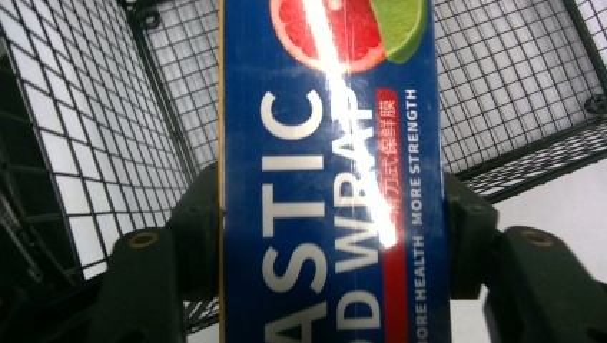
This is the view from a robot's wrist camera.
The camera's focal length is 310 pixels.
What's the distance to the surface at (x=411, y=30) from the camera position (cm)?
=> I'd say 6.8 centimetres.
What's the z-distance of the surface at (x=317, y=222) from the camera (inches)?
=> 2.4 inches from the camera.
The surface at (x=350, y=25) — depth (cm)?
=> It's 6.7 centimetres away.
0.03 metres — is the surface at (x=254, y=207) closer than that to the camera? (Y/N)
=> N.
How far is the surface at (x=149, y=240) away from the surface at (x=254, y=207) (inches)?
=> 0.9 inches or so.
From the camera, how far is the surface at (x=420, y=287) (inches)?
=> It's roughly 2.5 inches from the lens.
